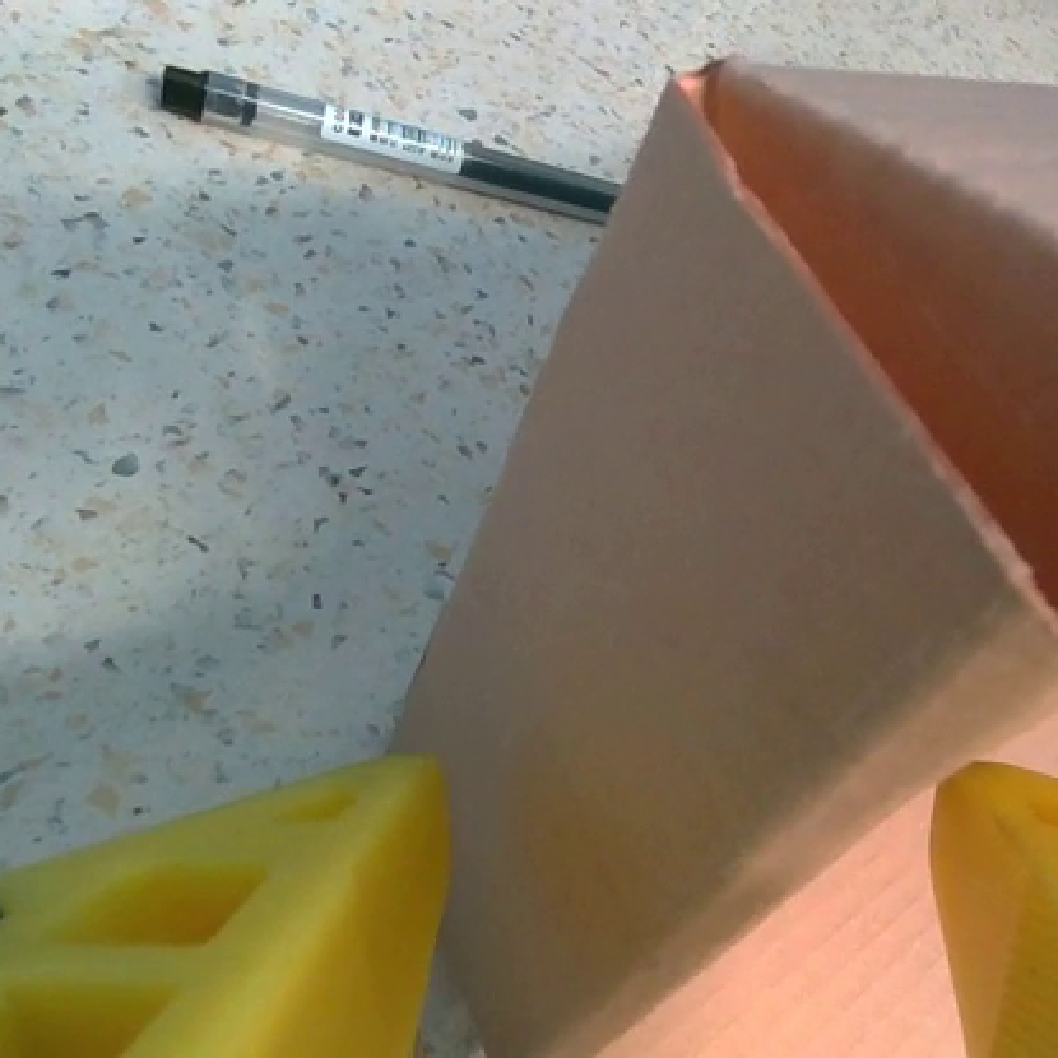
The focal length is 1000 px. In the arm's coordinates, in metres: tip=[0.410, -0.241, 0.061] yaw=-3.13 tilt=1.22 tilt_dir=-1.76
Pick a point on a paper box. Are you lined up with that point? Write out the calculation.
Paper box: at (898, 332)
Spot straight below the gripper: (688, 809)
Offset right in the image: about -0.015 m, ignoring height (the point only appears right of the landing spot because of the viewpoint)
Offset up in the image: about 0.009 m
Image right, in the arm's axes = (cos(yaw), sin(yaw)) = (cos(-3.13), sin(-3.13)) = (-1.000, -0.012)
Image up, in the arm's axes = (-sin(yaw), cos(yaw)) = (0.012, -1.000)
Move = offset right * image right + offset up * image up = -0.015 * (-1.000, -0.012) + 0.009 * (0.012, -1.000) = (0.015, -0.009) m
Target = tip + move = (0.410, -0.241) + (0.015, -0.009) = (0.425, -0.250) m
Distance to move = sqrt(0.015^2 + (-0.009)^2) = 0.017 m
Lined up (within 0.02 m)? 0.017 < 0.02, so yes
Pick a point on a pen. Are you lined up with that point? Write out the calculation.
Pen: at (220, 100)
Spot straight below the gripper: (688, 809)
Offset right in the image: about -0.072 m
Offset up in the image: about 0.121 m
Image right, in the arm's axes = (cos(yaw), sin(yaw)) = (cos(-3.13), sin(-3.13)) = (-1.000, -0.012)
Image up, in the arm's axes = (-sin(yaw), cos(yaw)) = (0.012, -1.000)
Move = offset right * image right + offset up * image up = -0.072 * (-1.000, -0.012) + 0.121 * (0.012, -1.000) = (0.073, -0.120) m
Target = tip + move = (0.410, -0.241) + (0.073, -0.120) = (0.483, -0.361) m
Distance to move = sqrt(0.073^2 + (-0.120)^2) = 0.140 m
Lined up (within 0.02 m)? 0.140 >= 0.02, so no
